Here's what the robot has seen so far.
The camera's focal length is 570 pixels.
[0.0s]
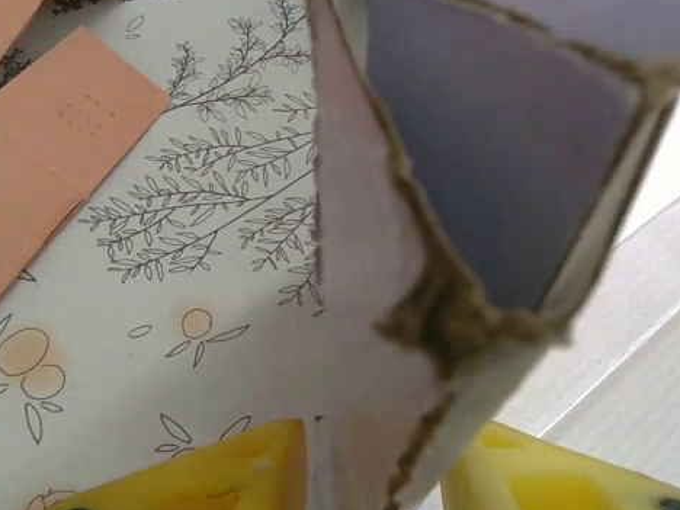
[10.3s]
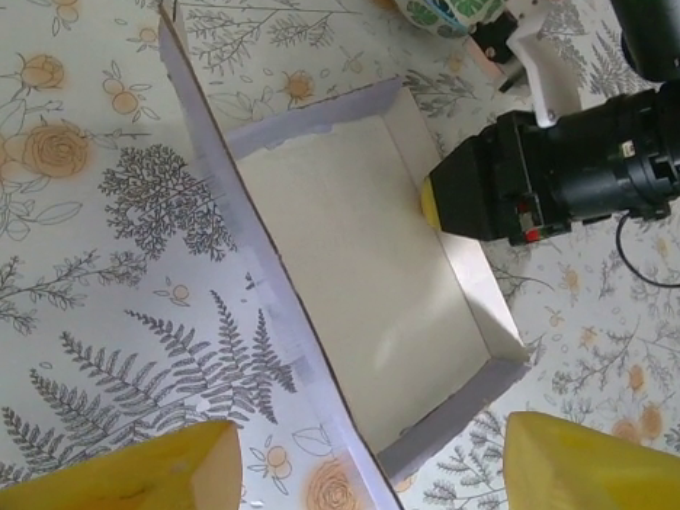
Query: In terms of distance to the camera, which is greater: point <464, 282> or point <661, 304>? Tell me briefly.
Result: Farther: point <661, 304>
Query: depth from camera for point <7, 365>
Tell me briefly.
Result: Roughly 25.1 centimetres from the viewpoint.
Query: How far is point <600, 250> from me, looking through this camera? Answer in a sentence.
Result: It's 46.9 centimetres away.
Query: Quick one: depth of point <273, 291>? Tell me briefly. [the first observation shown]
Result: 16.6 centimetres from the camera.
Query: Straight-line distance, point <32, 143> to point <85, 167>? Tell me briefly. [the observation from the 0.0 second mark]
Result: Looks like 1.5 centimetres.
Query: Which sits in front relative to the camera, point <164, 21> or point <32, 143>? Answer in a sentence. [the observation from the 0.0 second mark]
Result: Point <32, 143> is closest.
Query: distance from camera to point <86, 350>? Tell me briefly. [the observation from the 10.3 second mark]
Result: 26.8 centimetres or so.
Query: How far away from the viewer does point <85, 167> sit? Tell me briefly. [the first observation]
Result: Roughly 16.6 centimetres.
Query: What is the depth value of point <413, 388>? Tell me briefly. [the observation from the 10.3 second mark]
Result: 35.3 centimetres or so.
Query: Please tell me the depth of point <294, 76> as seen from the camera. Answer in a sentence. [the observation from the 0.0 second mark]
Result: I'd estimate 20.0 centimetres.
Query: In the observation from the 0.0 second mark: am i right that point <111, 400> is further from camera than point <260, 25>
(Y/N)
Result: N
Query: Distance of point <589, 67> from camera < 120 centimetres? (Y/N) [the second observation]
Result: Y
